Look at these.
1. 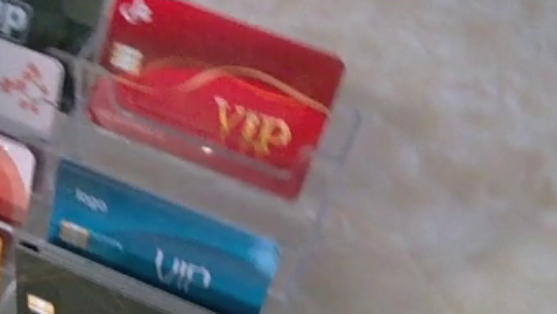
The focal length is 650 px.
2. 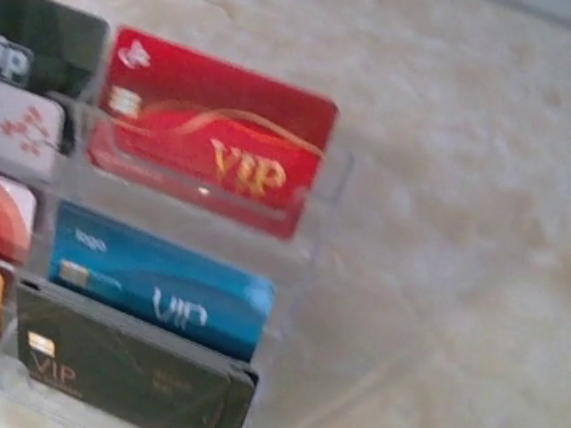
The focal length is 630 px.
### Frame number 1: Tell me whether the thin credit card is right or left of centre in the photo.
left

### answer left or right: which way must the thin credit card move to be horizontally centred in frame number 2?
right

